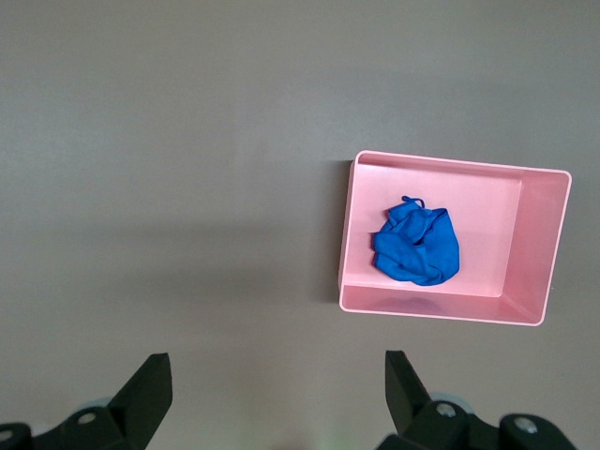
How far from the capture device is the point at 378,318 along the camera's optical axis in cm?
66.1

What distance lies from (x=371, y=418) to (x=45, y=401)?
2.023ft

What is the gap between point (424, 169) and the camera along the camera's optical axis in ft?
2.023

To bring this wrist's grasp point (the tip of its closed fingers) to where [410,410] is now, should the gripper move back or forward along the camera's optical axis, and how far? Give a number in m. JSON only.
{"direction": "back", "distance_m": 0.049}

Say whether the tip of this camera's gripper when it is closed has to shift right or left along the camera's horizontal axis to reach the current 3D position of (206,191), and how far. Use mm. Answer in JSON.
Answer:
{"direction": "left", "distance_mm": 153}

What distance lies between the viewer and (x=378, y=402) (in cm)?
68.6

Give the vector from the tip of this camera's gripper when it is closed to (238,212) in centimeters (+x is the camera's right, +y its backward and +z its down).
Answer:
(-9.9, -46.3, -8.4)

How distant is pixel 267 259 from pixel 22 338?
1.556 feet

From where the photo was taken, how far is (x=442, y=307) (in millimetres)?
599

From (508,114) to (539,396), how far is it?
531 mm

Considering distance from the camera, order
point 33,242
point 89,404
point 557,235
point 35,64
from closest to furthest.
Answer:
1. point 557,235
2. point 35,64
3. point 33,242
4. point 89,404

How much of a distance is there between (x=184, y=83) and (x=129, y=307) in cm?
40.1

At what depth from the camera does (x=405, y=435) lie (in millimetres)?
91

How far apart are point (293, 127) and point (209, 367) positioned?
460mm

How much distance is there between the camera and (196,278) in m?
0.644

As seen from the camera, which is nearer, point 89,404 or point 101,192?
point 101,192

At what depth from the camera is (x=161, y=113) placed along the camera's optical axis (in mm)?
602

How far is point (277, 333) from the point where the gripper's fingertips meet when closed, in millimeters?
517

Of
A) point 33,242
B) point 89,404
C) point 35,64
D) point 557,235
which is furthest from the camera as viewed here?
point 89,404

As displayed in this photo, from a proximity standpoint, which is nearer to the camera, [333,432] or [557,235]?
[557,235]

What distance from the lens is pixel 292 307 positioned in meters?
0.655

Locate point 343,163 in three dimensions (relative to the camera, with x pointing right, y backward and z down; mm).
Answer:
(70, -619, -107)

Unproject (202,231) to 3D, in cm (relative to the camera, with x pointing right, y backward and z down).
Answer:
(-17.3, -63.1, 0.8)

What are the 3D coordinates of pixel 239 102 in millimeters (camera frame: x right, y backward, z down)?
(-104, -601, -206)

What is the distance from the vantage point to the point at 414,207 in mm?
619

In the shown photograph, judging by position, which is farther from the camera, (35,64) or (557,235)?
(35,64)

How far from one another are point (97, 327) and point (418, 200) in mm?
618
